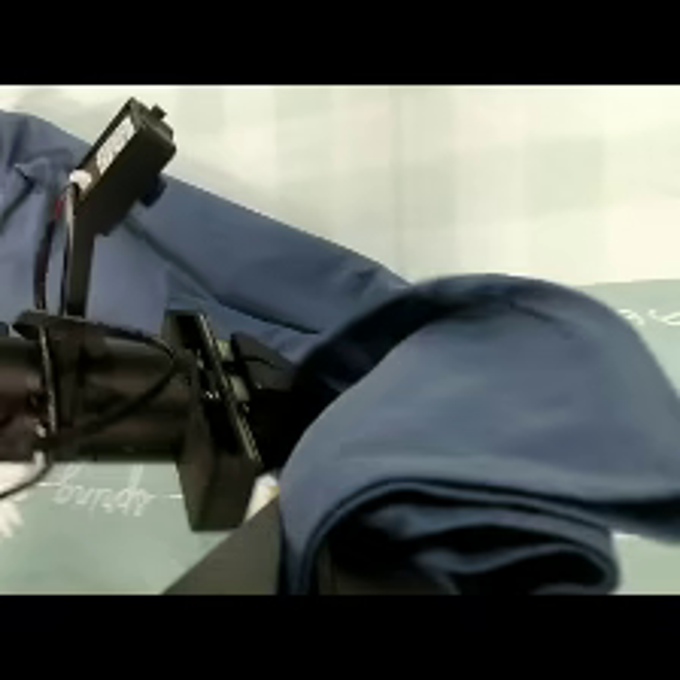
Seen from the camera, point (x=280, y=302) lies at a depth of 45.0 centimeters.
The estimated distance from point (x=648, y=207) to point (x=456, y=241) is 10.0 centimeters.
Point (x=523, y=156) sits 39.0 centimeters from the camera.
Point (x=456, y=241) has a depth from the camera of 41.1 centimeters.
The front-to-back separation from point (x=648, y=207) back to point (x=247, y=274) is 9.7 centimeters.
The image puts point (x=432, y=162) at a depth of 41.5 centimeters.
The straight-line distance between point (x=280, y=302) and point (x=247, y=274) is 3.1 centimeters.
